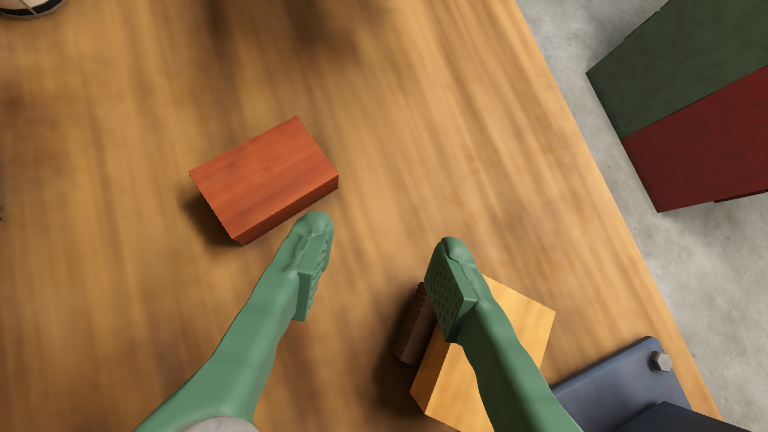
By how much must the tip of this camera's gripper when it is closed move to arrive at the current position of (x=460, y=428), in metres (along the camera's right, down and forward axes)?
(0.046, 0.106, 0.035)

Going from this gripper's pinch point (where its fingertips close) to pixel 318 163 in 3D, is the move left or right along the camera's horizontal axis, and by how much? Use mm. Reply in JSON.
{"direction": "left", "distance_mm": 50}

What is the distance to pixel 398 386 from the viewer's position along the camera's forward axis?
233 millimetres

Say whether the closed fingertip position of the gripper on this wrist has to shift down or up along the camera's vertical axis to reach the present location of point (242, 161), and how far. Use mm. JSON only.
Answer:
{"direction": "up", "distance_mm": 59}

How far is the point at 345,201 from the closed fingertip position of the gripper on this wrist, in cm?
13.4

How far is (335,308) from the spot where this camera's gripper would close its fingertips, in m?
0.126

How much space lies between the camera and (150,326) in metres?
0.215

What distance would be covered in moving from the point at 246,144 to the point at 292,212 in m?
0.062

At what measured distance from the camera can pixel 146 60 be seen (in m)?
0.260

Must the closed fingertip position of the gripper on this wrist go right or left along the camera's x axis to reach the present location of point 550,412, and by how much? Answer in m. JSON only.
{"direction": "right", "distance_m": 0.041}

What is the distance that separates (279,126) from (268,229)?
8.3 cm

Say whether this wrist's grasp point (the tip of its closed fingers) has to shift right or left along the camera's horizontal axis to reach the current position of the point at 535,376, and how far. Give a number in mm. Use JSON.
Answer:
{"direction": "right", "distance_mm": 42}

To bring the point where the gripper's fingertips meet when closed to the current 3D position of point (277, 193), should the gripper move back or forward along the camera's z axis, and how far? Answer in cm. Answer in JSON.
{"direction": "forward", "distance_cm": 8.3}

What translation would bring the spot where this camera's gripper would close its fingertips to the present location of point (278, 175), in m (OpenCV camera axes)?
(-0.079, -0.048, 0.086)

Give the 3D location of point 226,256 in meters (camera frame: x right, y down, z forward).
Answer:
(-0.127, 0.033, 0.234)

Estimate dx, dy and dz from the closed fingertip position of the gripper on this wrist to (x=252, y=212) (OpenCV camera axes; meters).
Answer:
(-0.094, -0.020, 0.077)

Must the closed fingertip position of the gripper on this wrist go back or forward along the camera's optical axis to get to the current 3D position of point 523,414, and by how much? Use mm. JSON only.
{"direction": "back", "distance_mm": 65}

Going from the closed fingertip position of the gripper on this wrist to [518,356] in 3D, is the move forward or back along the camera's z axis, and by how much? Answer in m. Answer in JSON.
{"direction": "back", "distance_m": 0.052}

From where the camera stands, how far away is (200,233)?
0.235 metres

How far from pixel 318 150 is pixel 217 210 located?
0.281ft
